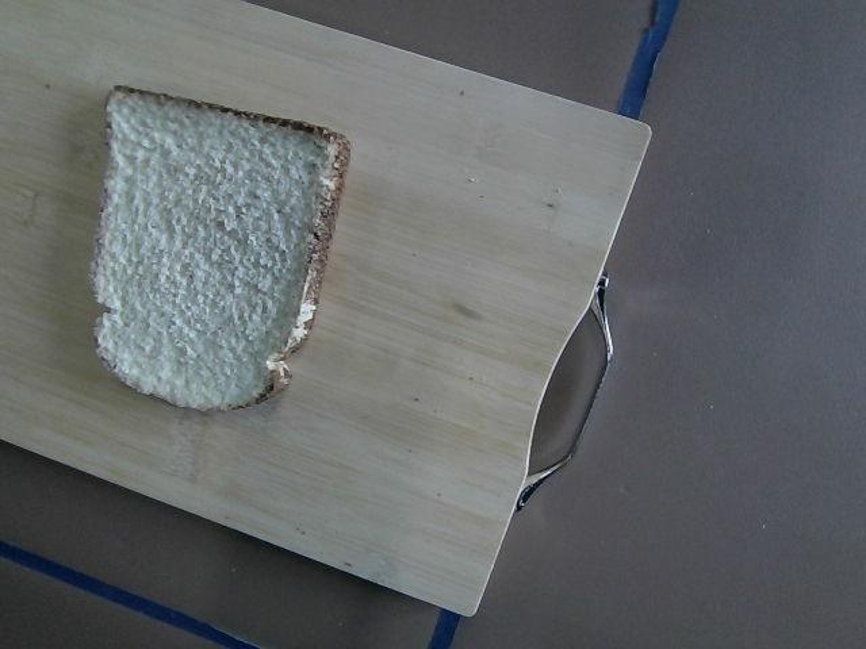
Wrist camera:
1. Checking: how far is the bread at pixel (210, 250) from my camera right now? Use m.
Around 0.299 m
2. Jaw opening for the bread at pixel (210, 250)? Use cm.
Around 11.3 cm
